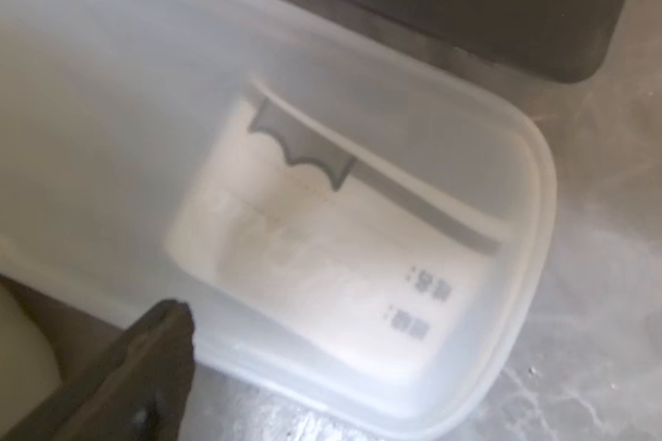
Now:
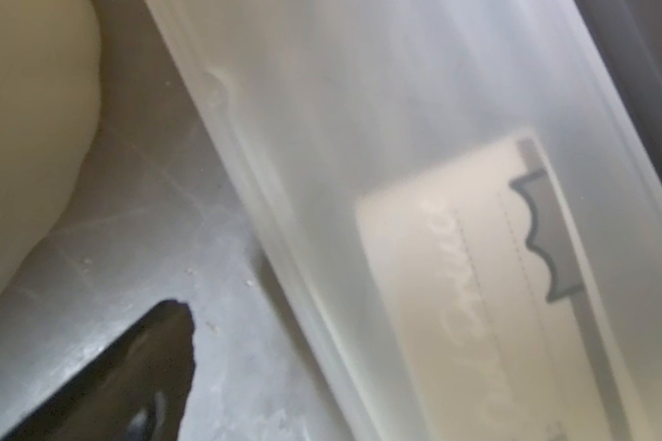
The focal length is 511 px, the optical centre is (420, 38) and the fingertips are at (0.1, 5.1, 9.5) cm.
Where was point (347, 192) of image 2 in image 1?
[157, 235]
